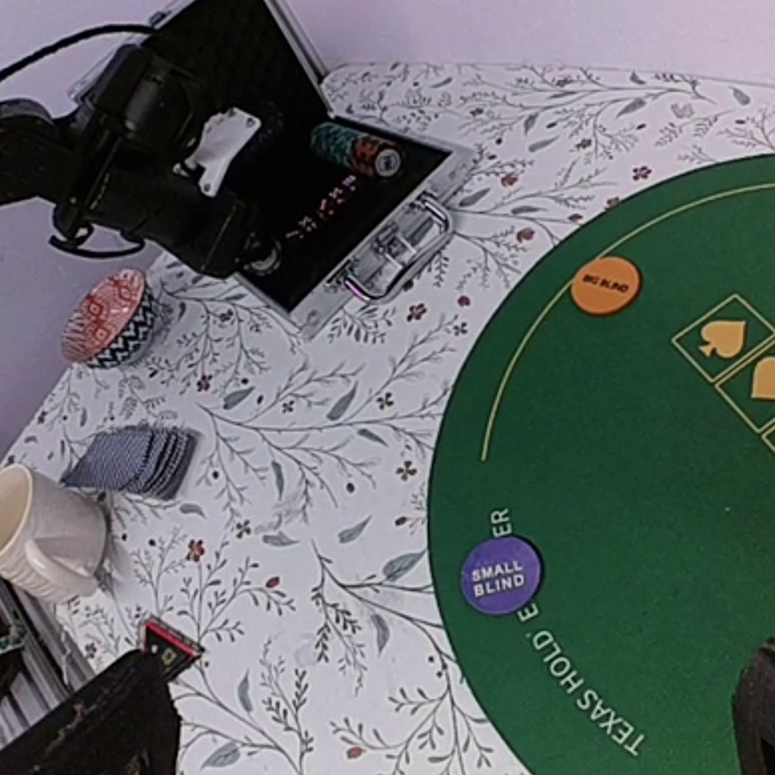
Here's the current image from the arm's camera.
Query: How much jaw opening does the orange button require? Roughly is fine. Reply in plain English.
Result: 51 millimetres, roughly.
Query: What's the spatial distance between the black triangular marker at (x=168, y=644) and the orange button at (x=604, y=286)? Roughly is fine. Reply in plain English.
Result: It comes to 398 millimetres.
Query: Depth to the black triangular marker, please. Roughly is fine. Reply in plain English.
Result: 421 millimetres, roughly.
